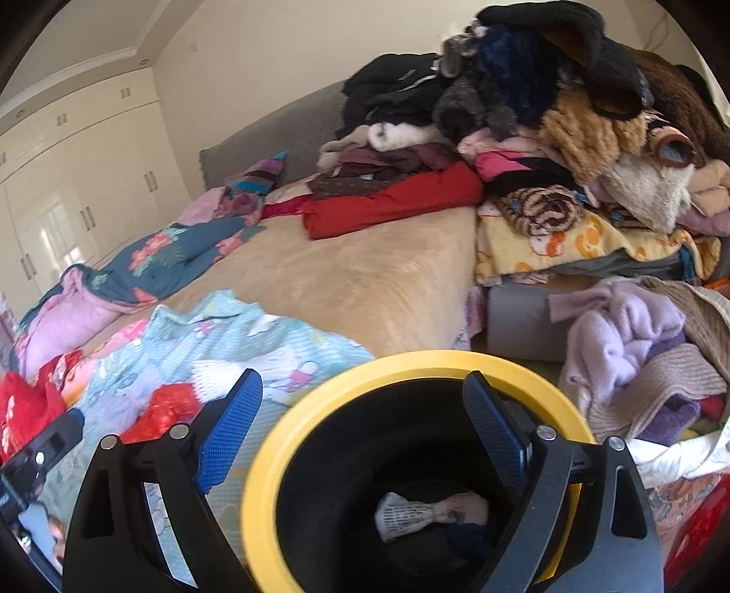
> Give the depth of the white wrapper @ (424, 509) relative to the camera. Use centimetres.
Around 29.4 cm.
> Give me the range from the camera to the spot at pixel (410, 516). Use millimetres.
Around 288 mm.
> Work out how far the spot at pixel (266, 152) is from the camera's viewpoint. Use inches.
Around 61.3 in.
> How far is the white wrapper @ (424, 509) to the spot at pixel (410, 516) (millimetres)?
Around 22 mm.
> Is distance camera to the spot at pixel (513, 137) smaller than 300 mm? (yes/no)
No.
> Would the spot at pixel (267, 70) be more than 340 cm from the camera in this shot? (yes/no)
No.
